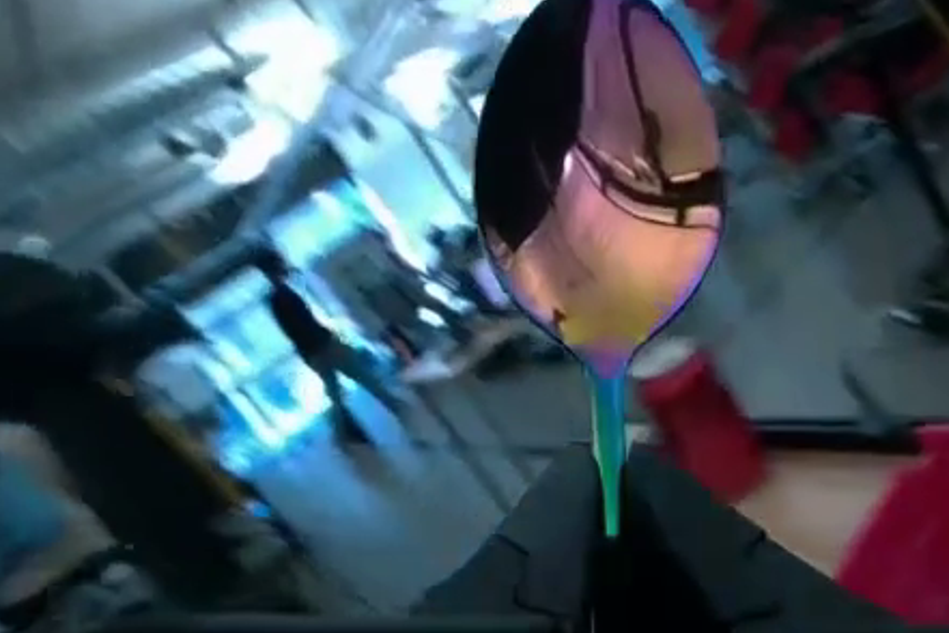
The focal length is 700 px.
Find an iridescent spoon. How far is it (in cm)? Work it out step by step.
Location: (599, 194)
Edges: (491, 259), (711, 259)
Size in the image = 711 - 491 = 220 px
Physical size: about 3.1 cm
Depth = focal length * physical size / size in the image = 700 * 3.1 / 220 = 9.9 cm
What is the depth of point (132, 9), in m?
3.777
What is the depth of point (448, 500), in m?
3.325
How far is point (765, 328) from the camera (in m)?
3.007
